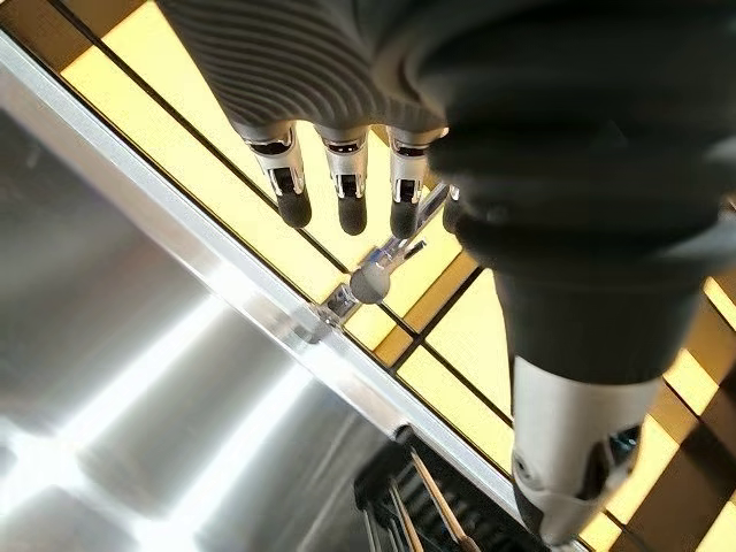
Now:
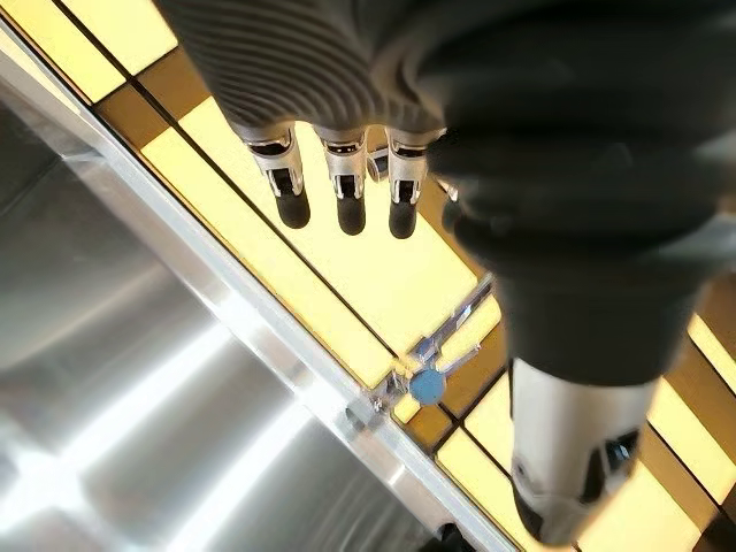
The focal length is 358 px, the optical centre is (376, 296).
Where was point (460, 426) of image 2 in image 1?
[421, 342]
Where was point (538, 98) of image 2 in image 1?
on the gripper
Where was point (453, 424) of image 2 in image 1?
[413, 340]
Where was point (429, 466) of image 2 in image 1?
[381, 371]
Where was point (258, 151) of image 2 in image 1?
on the gripper
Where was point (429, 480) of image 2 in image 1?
[381, 384]
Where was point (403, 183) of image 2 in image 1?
on the gripper
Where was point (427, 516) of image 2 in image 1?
[380, 419]
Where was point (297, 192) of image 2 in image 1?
on the gripper
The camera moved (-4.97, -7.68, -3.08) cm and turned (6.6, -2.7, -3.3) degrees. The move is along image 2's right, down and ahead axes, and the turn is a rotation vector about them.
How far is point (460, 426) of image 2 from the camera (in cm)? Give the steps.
Same point in image 1: (421, 342)
Lens distortion: small
With the camera's turn undone = (421, 342) rotated by (-6.6, 2.7, 3.3) degrees = (435, 388)
Parallax in y = 388 - 426 = -38 px
Pixels from centre = 388 - 296 = 92 px
Depth = (focal length * move down - pixels from centre * move ahead) / parallax = (358 * (-7.68) - 92 * (-3.08)) / (-38) = (-2749.44 - (-283.36)) / (-38) = -2466.08 / (-38) = 64.9 cm
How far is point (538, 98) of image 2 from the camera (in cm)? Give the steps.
Same point in image 1: it moves with the camera, so can't triangulate
Estimated depth ≈ 4.8 cm
